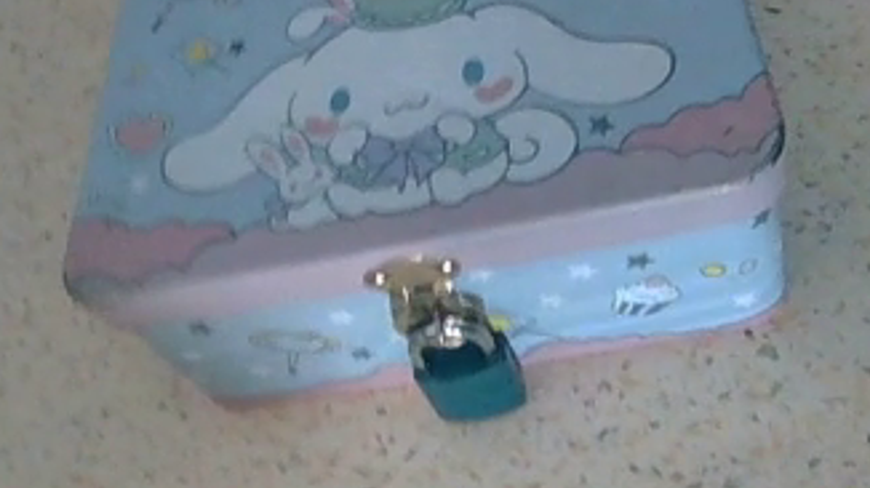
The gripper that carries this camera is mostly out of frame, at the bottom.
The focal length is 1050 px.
> If I wanted my jaws lined up with the tin box @ (425, 108), how far would I slide sideways?
0.9 centimetres to the left
> Along the tool's pointing axis, how far past the tip is the tin box @ (425, 108)?
15.8 centimetres
